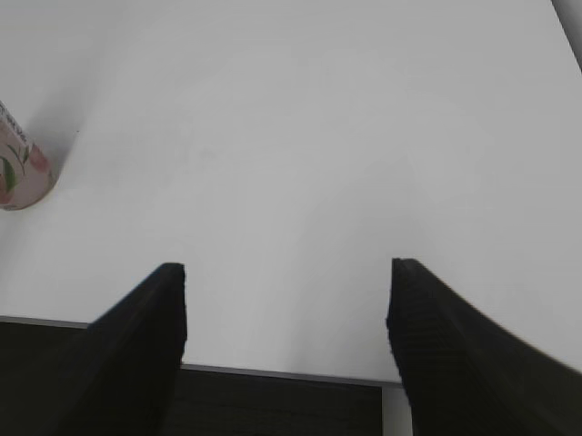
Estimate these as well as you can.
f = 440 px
Q1. What distance separates the spot at pixel (x=559, y=17) from the camera?
A1. Approx. 55.8 cm.

Q2. Camera-to-spot at pixel (x=306, y=355) range?
A2. Approx. 33.0 cm.

Q3. Work out how far the spot at pixel (x=147, y=289) is from the camera's viewpoint.
A3. Approx. 10.0 cm.

Q4. Who's closer to the camera, the spot at pixel (x=538, y=75) or the spot at pixel (x=6, y=219)?
A4. The spot at pixel (x=6, y=219).

Q5. Checking: how far is the spot at pixel (x=228, y=222) from my camera right now?
A5. Approx. 39.8 cm.

Q6. Not the pixel distance, the real one: how far is the spot at pixel (x=147, y=289) from the spot at pixel (x=538, y=75)?
A6. Approx. 50.8 cm.

Q7. Looking at this photo, what's the depth of the spot at pixel (x=51, y=171)?
A7. Approx. 43.3 cm.

